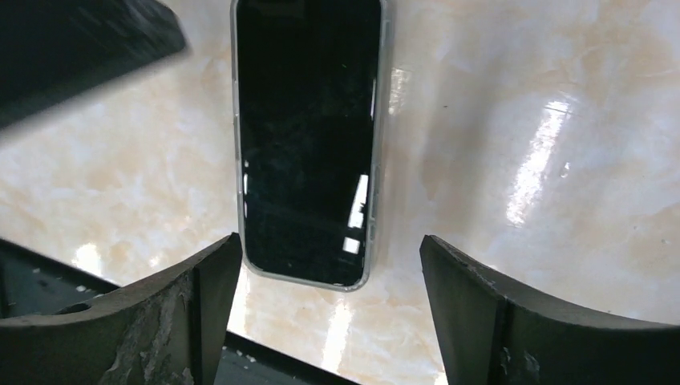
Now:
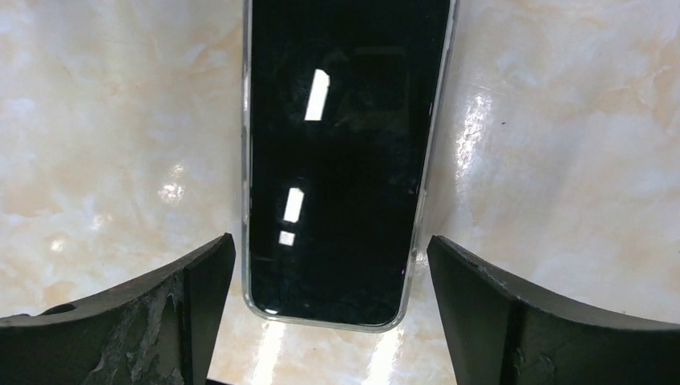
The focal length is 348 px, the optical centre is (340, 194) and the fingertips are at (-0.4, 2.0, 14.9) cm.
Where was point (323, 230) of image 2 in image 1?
[297, 199]
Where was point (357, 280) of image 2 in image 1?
[326, 243]
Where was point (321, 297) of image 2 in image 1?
[300, 258]
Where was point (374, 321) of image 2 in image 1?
[344, 281]
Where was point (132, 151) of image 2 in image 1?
[166, 140]
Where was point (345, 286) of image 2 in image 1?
[316, 248]
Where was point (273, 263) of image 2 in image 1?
[262, 227]
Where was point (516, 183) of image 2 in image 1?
[462, 160]
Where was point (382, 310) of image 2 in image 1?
[349, 272]
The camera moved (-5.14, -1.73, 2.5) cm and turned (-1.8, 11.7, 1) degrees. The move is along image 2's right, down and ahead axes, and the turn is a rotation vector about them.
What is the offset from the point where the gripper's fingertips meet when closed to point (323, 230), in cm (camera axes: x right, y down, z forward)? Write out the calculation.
In image 1: (297, 199)
Lens distortion: small
Without the rotation = (297, 199) rotated by (1.8, -11.7, -1) degrees = (222, 189)
Parallax in x = 222 − 323 = -101 px
Pixels from centre = 222 − 340 = -118 px
Depth = (focal length × move right − pixels from centre × move ahead) / parallax = (348 × (-5.14) − (-118) × 2.5) / (-101) = (-1788.72 − (-295)) / (-101) = -1493.72 / (-101) = 14.8 cm
Right of the camera = (x − centre x) × depth / focal length = (323 − 340) × 14.8 / 348 = -0.7 cm
Down from the camera = (y − centre y) × depth / focal length = (230 − 194) × 14.8 / 348 = 1.5 cm
From the fingertips = (right, down, depth) − fingertips = (-0.7, 1.5, 14.8) − (-0.4, 2.0, 14.9) = (-0.3, -0.5, -0.1) cm
Between the fingers? yes
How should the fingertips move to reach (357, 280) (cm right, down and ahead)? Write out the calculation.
In image 1: (326, 243)
Lens distortion: small
Without the rotation = (326, 243) rotated by (1.8, -11.7, -1) degrees = (254, 234)
Parallax in x = 254 − 357 = -103 px
Pixels from centre = 254 − 340 = -86 px
Depth = (focal length × move right − pixels from centre × move ahead) / parallax = (348 × (-5.14) − (-86) × 2.5) / (-103) = (-1788.72 − (-215)) / (-103) = -1573.72 / (-103) = 15.3 cm
Right of the camera = (x − centre x) × depth / focal length = (357 − 340) × 15.3 / 348 = 0.7 cm
Down from the camera = (y − centre y) × depth / focal length = (280 − 194) × 15.3 / 348 = 3.8 cm
From the fingertips = (right, down, depth) − fingertips = (0.7, 3.8, 15.3) − (-0.4, 2.0, 14.9) = (1.1, 1.8, 0.4) cm
Between the fingers? maybe
